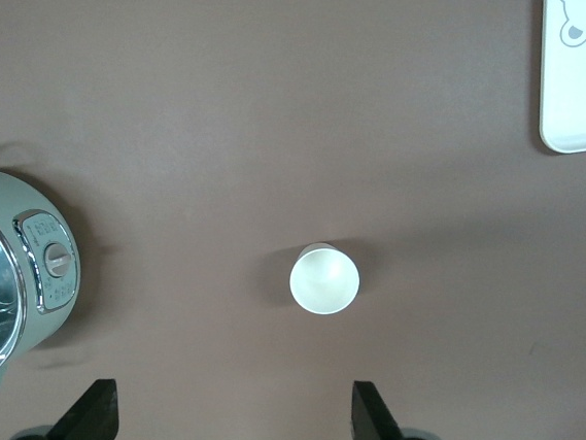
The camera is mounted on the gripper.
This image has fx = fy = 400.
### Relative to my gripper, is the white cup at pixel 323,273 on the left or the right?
Right.

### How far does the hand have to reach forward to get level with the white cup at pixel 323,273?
Approx. 0.312m.

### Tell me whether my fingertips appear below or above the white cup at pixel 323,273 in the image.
Below.

